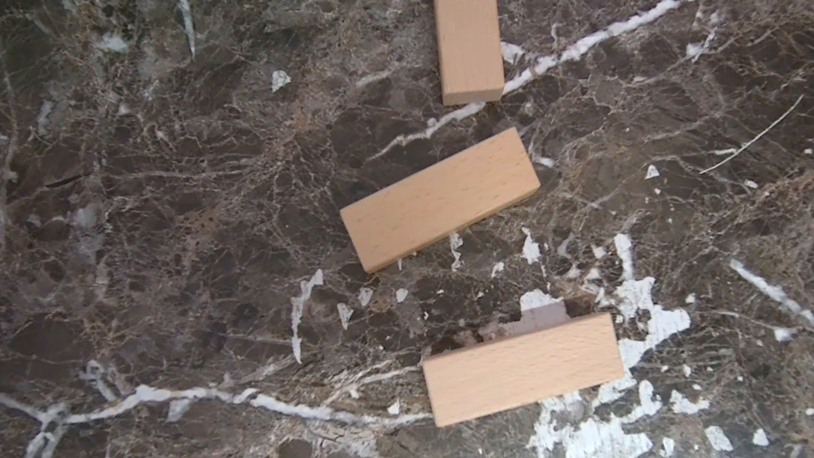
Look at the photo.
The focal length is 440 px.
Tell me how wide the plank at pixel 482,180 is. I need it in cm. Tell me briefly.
In reality, the plank at pixel 482,180 is 3.0 cm wide.
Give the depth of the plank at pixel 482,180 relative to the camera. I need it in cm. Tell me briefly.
The plank at pixel 482,180 has a depth from the camera of 20.4 cm.
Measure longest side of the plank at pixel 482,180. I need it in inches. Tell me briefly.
Measured end to end, the plank at pixel 482,180 is approximately 3.5 in.
